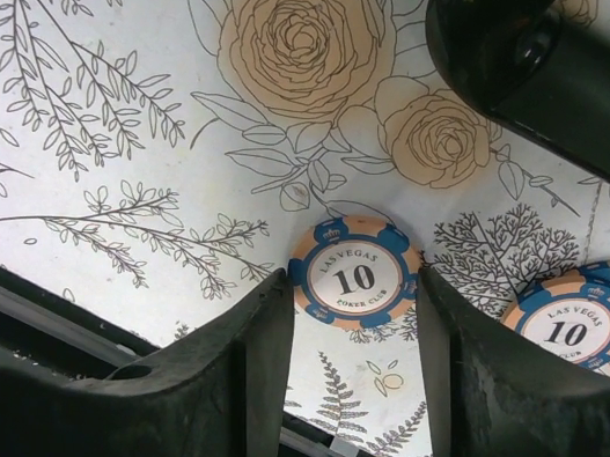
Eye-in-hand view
- The loose chip at (354, 273) is how far from the camera? (in inches) Return JSON.
- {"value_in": 5.6}
- Camera-wise, pixel (434, 393) or pixel (383, 348), which is closer? Return JSON.
- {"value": "pixel (434, 393)"}
- Please tell me the depth of pixel (374, 270) as seen from the camera. (in inches) Return JSON.
- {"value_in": 5.6}
- Give me the range from the camera to pixel (181, 13). (in inches) Return JSON.
- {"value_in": 4.6}
- Pixel (286, 131) — depth? (in inches) Return JSON.
- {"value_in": 5.1}
